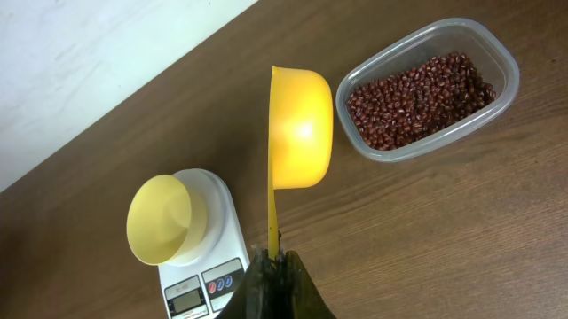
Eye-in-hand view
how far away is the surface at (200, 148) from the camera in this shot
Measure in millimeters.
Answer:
I'd estimate 500 mm.
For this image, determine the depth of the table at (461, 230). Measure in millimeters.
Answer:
It's roughly 303 mm from the lens.
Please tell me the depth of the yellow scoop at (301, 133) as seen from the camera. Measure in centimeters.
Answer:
The depth is 11.3 cm.
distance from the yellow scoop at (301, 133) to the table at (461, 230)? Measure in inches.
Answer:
~10.9 in
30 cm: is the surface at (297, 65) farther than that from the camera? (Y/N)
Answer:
Y
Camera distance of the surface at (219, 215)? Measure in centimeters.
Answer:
I'd say 40.1 cm.
